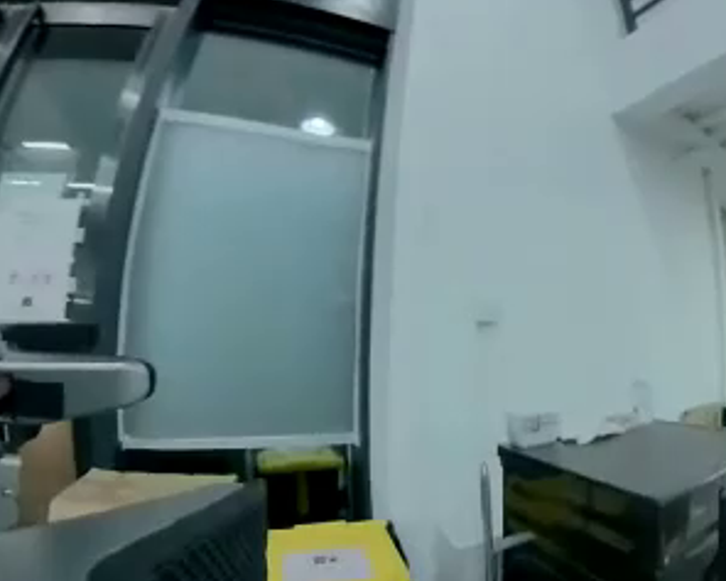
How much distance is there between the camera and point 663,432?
0.73 metres

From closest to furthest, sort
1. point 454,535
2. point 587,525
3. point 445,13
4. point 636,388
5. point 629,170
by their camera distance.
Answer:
point 587,525 → point 636,388 → point 454,535 → point 445,13 → point 629,170

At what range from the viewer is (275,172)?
1.52m

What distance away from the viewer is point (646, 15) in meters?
1.47

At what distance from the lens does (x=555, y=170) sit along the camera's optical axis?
4.661 feet

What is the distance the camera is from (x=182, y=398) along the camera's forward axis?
1.32m

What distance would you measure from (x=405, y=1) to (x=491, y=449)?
196.1 cm

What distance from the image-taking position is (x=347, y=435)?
142.3 centimetres

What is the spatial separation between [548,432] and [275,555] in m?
0.78

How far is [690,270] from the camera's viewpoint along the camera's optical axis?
163.6 cm

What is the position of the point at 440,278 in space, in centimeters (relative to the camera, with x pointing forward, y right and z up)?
(122.7, 25.5, 4.3)

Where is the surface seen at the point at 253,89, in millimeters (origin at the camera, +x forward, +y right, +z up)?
(1566, -507, 858)

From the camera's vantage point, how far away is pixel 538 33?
1517 millimetres

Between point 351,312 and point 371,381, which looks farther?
point 351,312

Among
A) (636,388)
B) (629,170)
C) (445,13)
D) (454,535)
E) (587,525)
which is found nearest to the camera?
(587,525)

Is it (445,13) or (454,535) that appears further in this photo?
(445,13)

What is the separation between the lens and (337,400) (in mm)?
1437

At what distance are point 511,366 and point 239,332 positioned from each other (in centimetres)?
100.9

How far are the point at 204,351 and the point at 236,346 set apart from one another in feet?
0.38

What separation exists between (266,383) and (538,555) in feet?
3.52

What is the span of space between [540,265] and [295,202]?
1.01m

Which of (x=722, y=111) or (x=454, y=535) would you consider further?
(x=722, y=111)

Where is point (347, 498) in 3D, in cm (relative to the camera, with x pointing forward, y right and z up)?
(153.6, -11.2, -91.4)
